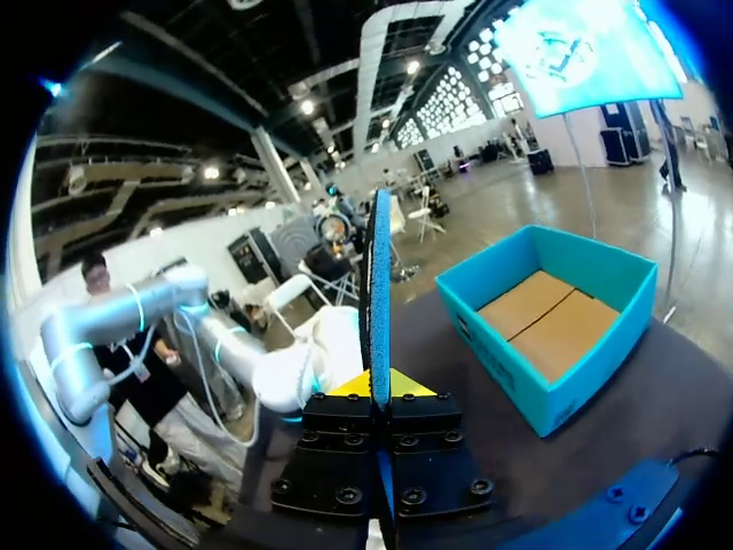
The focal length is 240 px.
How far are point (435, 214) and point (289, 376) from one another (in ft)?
14.98

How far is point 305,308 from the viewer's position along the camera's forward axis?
3.74 m

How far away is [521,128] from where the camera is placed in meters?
4.99

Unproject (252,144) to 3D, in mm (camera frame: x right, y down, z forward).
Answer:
(-3288, -3463, 4738)

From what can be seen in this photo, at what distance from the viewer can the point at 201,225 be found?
3.63m

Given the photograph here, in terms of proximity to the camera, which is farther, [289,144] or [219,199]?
[289,144]

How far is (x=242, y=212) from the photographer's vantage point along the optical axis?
16.398 feet

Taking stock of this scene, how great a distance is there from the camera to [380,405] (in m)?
0.09

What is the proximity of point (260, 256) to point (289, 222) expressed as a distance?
6.646 feet

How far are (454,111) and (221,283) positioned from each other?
24.801 feet

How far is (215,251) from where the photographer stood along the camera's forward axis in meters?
3.87

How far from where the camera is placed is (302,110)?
4.63m

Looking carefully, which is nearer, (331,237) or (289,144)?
(331,237)

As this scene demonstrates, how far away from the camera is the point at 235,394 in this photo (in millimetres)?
1954

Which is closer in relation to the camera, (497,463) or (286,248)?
(497,463)

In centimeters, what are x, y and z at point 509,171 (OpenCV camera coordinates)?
(344.8, -301.5, 543.4)

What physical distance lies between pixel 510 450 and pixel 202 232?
16.758ft

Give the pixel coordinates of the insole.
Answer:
(378,276)
